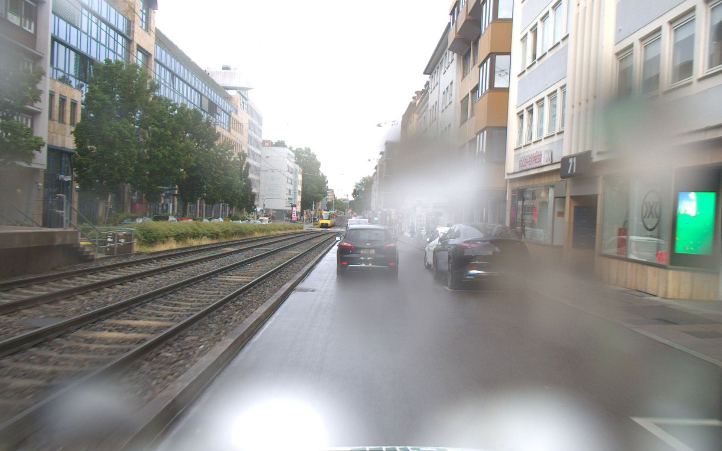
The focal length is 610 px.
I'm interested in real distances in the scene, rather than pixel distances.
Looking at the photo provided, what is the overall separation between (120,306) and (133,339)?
94.7 inches

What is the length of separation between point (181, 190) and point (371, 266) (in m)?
46.6

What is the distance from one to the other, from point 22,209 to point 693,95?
37.5 meters

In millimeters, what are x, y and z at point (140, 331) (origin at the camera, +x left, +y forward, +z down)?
(3100, 8308, 1430)

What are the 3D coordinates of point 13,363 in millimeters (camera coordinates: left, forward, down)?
(3728, 6410, 1427)

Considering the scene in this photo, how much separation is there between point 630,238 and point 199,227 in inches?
929

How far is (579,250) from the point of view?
18765mm

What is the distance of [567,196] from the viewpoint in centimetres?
1914

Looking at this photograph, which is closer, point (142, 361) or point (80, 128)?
point (142, 361)

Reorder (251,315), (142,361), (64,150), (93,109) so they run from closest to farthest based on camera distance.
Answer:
1. (142,361)
2. (251,315)
3. (93,109)
4. (64,150)

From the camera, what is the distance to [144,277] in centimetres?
1544

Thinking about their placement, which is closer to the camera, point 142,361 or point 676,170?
point 142,361

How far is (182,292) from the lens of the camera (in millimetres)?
12937

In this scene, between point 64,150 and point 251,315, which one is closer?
point 251,315

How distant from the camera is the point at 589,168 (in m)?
16.6

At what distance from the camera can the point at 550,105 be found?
71.1 feet

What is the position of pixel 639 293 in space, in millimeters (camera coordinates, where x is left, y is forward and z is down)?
(-6045, 13494, 1518)

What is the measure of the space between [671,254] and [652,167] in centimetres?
208

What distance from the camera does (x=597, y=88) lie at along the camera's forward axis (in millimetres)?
16909

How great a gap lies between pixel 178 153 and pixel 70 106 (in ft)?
28.1

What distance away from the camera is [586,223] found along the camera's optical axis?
18191mm

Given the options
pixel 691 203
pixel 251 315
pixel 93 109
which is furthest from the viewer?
pixel 93 109

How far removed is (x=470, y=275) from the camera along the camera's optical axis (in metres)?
14.2
